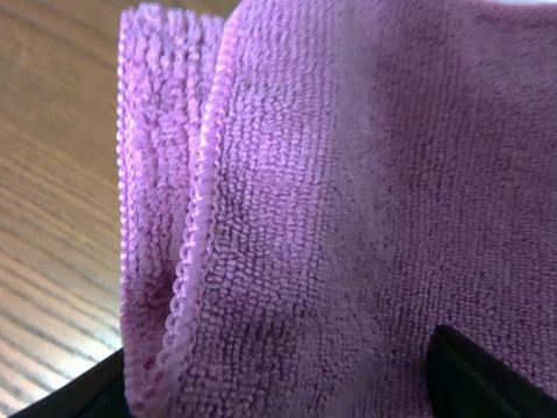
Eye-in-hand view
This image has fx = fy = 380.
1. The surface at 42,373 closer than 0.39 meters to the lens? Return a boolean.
true
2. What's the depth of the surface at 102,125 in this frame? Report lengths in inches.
8.8 inches
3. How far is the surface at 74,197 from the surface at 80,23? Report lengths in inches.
4.1 inches
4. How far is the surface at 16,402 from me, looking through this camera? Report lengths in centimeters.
20.5 centimeters
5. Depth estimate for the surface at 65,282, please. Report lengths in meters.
0.213 meters
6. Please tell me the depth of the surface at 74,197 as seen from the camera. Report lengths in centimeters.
21.8 centimeters
